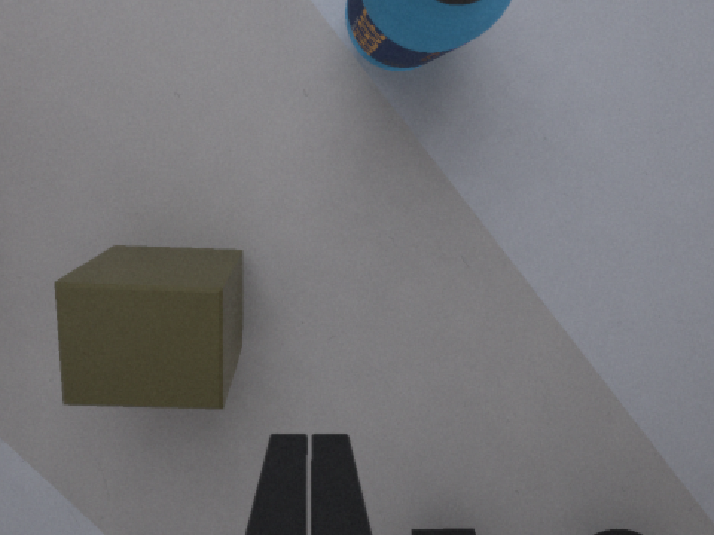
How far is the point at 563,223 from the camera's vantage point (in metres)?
0.266

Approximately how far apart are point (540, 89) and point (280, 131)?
0.365 feet

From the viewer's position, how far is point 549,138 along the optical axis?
0.843 feet

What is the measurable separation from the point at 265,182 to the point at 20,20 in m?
0.117

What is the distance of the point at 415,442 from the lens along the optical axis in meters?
0.286

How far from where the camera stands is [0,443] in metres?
0.270

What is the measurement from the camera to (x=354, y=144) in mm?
250

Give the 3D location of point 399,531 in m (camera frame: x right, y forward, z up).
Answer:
(0.021, 0.298, -0.134)

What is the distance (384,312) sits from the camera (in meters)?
0.269

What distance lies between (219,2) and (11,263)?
145 millimetres

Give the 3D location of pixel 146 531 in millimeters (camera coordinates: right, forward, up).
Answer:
(-106, 287, -133)

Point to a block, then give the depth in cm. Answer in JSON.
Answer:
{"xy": [150, 327], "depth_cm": 19.5}

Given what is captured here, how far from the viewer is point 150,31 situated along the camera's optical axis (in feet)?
0.763

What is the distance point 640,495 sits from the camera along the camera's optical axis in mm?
303
